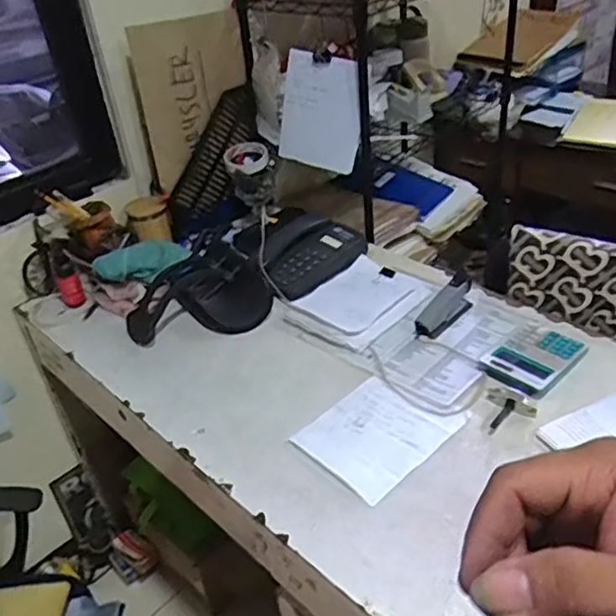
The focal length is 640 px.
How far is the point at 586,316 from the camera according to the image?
1040 mm

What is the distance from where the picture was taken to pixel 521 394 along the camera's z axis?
90.2 cm

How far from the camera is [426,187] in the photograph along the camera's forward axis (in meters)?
1.683

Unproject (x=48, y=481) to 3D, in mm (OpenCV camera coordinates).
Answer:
(-604, 403, 1492)

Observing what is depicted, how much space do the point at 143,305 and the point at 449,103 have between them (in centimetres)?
102.8

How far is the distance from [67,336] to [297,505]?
557 millimetres

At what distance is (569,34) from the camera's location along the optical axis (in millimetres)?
2023

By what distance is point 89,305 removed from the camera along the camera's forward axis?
1.242 metres

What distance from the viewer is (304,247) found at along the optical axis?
1.247 m

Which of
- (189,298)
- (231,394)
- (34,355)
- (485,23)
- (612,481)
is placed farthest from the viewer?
(485,23)

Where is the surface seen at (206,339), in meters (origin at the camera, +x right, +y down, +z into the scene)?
(-0.177, 0.055, 1.124)

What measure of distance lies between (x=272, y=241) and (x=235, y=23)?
16.95 inches

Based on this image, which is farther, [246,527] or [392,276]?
[392,276]

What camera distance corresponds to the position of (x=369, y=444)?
88.6cm

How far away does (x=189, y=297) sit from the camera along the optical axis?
44.94 inches

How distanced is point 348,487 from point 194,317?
47.9 centimetres

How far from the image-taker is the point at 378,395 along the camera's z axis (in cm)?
96.1

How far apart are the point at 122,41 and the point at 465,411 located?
0.906m

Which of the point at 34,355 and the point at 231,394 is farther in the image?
the point at 34,355

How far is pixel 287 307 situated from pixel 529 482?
2.955ft

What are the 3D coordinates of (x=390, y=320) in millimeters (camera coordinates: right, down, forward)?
(143, 21, 1113)

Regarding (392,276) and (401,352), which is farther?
(392,276)

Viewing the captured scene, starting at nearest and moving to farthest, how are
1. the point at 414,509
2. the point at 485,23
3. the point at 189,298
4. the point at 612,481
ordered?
the point at 612,481
the point at 414,509
the point at 189,298
the point at 485,23
